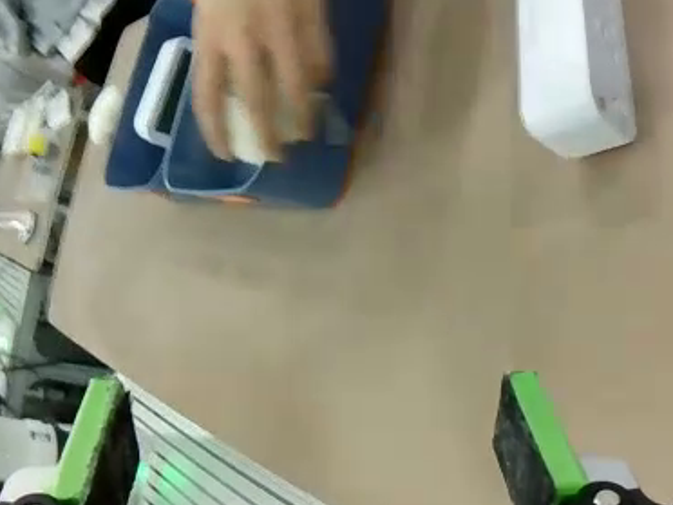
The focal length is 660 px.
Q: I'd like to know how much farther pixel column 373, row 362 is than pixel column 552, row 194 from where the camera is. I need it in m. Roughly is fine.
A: About 0.09 m
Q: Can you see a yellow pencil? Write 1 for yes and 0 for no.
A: 0
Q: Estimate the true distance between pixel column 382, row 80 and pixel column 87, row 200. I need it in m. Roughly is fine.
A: About 0.75 m
